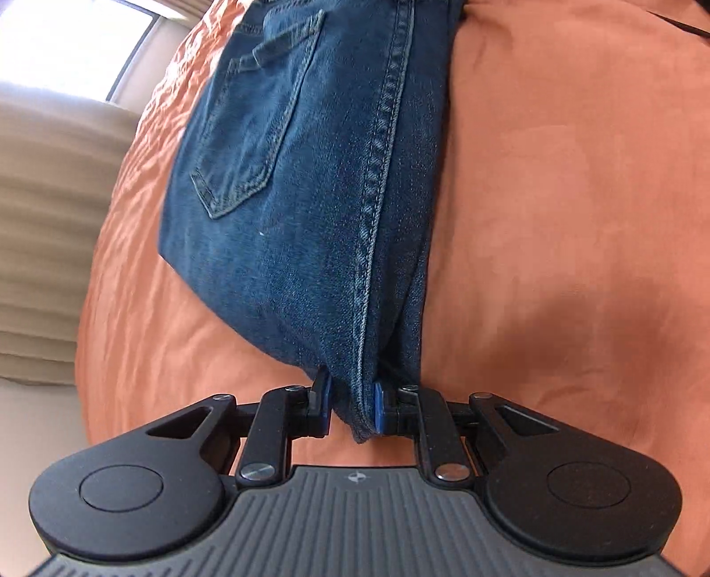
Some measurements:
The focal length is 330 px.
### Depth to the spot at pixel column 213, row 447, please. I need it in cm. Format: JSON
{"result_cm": 6.9}

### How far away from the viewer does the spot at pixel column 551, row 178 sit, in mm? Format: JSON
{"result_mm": 111}

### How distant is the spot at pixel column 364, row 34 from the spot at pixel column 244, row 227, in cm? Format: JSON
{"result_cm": 13.2}

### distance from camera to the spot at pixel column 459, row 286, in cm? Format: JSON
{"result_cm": 13.2}

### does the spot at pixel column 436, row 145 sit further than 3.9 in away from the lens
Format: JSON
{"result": true}

